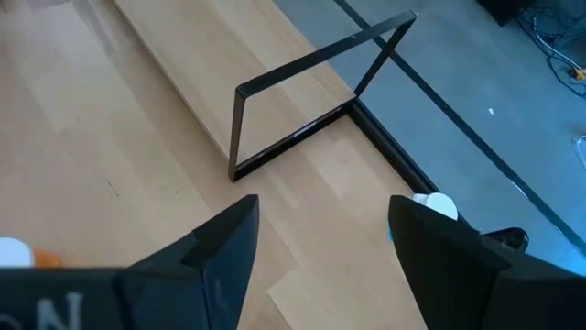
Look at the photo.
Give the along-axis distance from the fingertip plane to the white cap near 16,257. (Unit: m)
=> 0.091
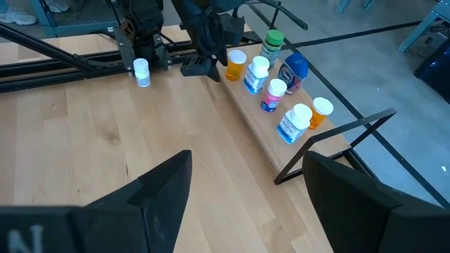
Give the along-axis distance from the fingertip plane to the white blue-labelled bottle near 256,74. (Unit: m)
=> 0.443
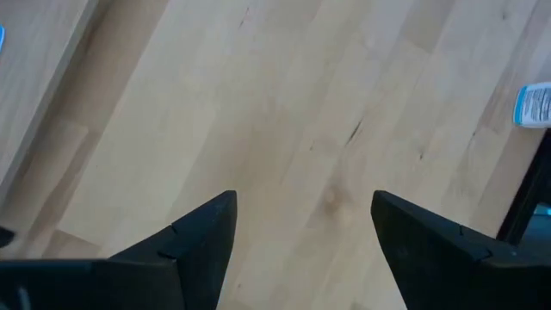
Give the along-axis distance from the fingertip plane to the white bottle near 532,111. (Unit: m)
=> 0.227
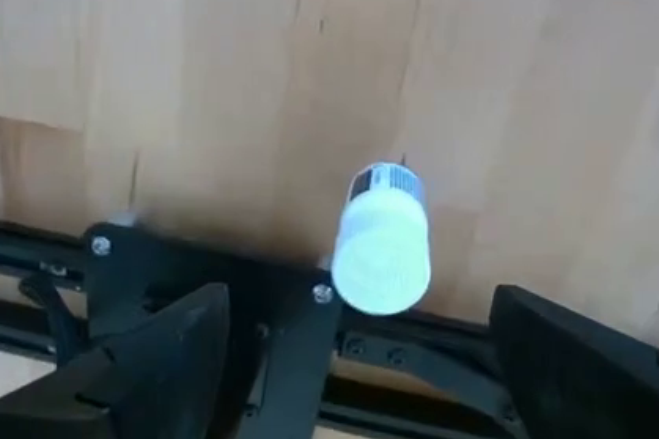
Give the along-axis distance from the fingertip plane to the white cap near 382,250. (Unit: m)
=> 0.065
